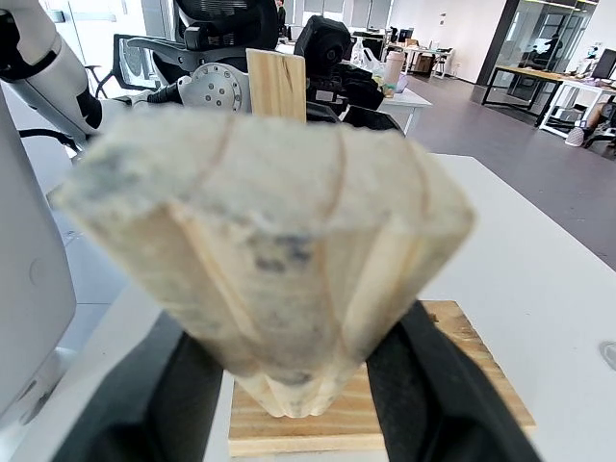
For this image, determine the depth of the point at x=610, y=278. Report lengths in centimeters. 36 cm.
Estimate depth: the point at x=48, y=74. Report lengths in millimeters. 275 mm.
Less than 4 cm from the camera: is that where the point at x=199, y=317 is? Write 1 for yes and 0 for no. 0
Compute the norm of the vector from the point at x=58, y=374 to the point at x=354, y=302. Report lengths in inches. 11 in.
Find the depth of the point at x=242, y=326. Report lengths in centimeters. 6 cm.
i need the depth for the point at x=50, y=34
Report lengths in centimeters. 27 cm.
